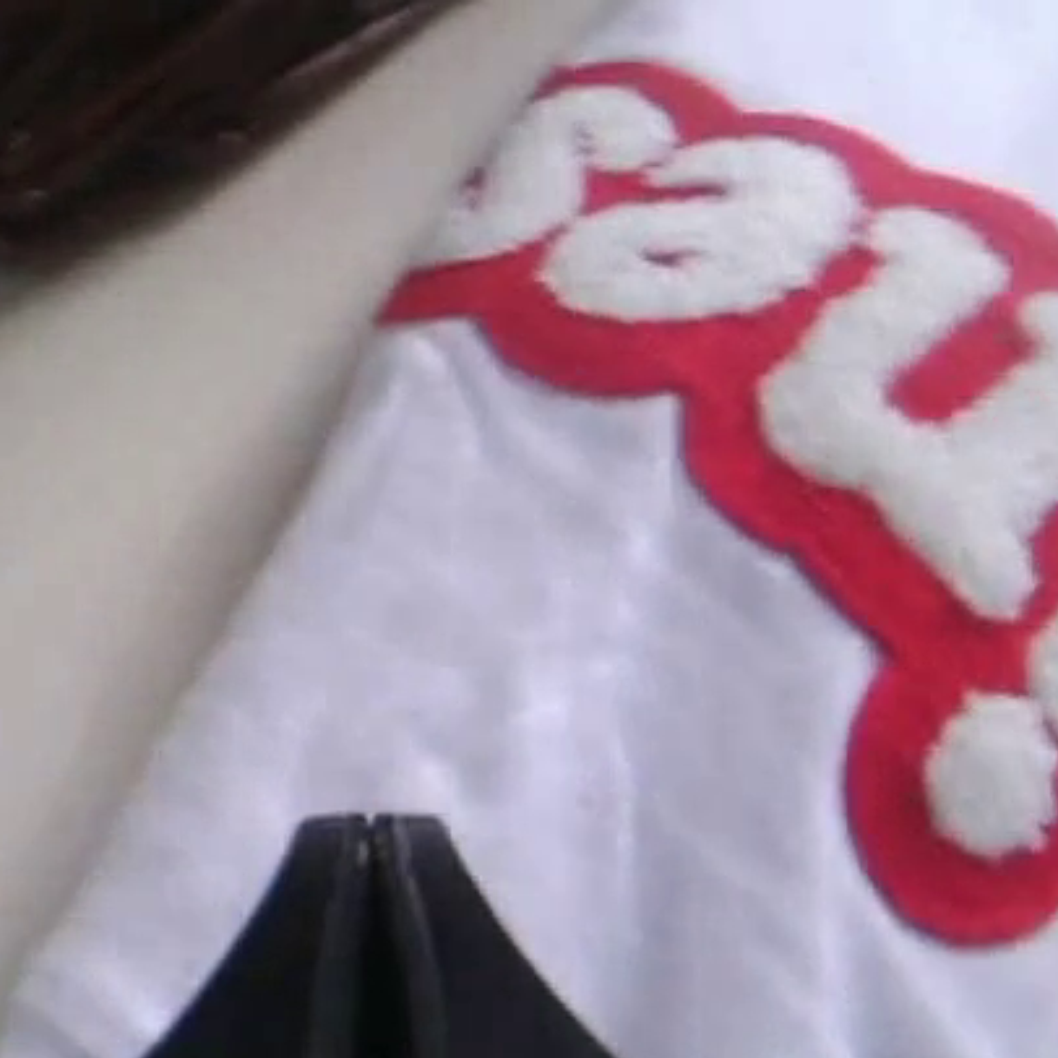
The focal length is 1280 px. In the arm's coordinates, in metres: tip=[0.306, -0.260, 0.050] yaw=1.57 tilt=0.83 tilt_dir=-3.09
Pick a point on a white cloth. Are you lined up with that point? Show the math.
White cloth: pixel (509, 631)
Spot straight below the gripper: (400, 1022)
Offset right in the picture ≈ 0.017 m
Offset up in the picture ≈ 0.048 m
Picture right, in the arm's axes = (cos(yaw), sin(yaw)) = (cos(1.57), sin(1.57)) = (0.001, 1.000)
Picture up, in the arm's axes = (-sin(yaw), cos(yaw)) = (-1.000, 0.001)
Move = offset right × picture right + offset up × picture up = 0.017 × (0.001, 1.000) + 0.048 × (-1.000, 0.001) = (-0.048, 0.017) m
Target = tip + move = (0.306, -0.260) + (-0.048, 0.017) = (0.258, -0.243) m
Length of the move = √((-0.048)² + 0.017²) = 0.051 m
Lined up (within 0.02 m)? 0.051 ≥ 0.02, so no
